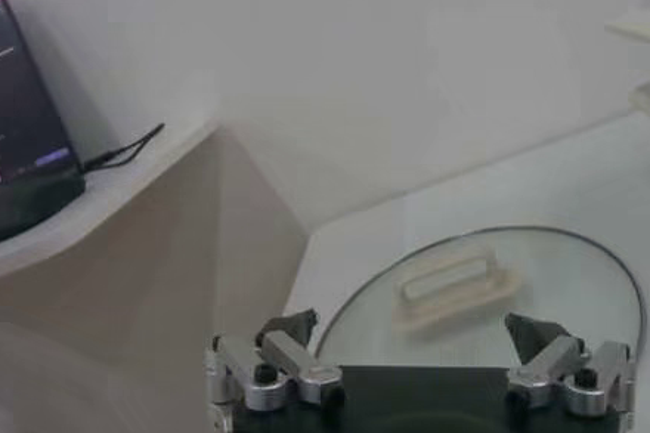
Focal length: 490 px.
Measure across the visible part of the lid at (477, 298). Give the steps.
Real size ≈ 26.7 cm
Opposite edges: (345, 304), (639, 291)
Size in the image = √((639 - 345)² + (304 - 291)²) = 294 px
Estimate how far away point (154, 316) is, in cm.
78.3
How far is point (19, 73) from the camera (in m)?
0.617
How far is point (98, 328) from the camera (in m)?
0.793
